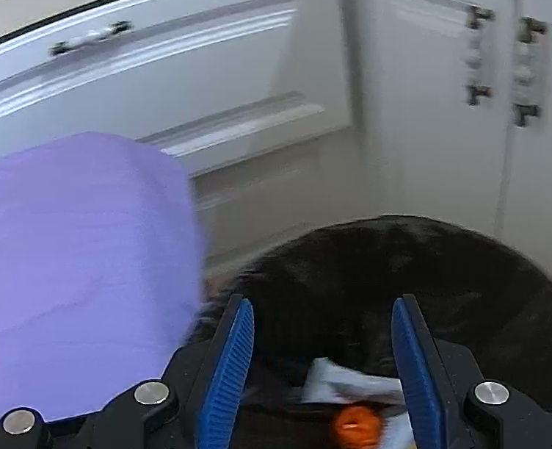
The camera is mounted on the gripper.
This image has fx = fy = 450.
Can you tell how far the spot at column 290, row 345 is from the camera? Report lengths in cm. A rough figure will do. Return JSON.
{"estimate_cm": 38}

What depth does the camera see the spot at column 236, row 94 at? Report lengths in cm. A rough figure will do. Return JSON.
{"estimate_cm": 69}

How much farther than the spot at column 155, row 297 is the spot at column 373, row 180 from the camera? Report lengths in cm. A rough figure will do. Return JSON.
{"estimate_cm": 61}

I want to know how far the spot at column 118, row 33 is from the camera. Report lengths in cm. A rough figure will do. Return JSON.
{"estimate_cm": 55}

